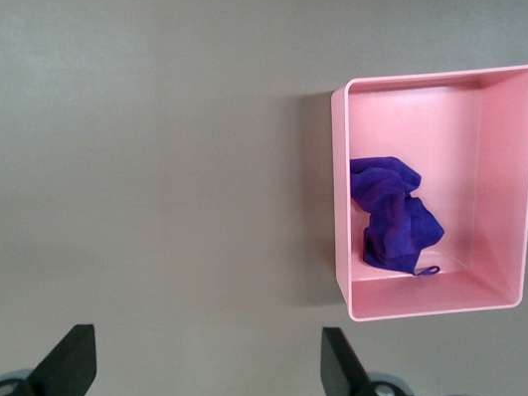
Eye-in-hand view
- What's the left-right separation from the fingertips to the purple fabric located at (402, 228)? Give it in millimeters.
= right by 240
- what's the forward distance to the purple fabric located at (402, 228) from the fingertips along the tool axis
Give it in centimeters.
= 36.1
